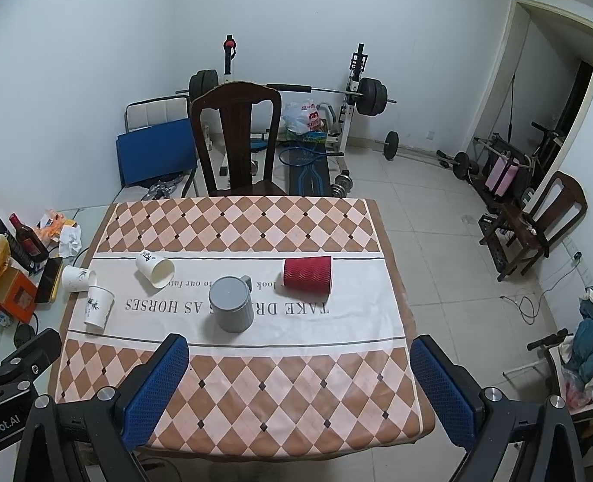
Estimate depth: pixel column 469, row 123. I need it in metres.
2.307 metres

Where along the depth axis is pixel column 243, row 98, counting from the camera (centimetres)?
108.3 centimetres

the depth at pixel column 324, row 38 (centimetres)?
176.0 centimetres

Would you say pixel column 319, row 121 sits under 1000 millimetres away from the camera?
nope

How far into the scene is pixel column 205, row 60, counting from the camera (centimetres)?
182.0 centimetres

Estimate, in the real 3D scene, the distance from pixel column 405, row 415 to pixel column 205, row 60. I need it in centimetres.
257.9 centimetres

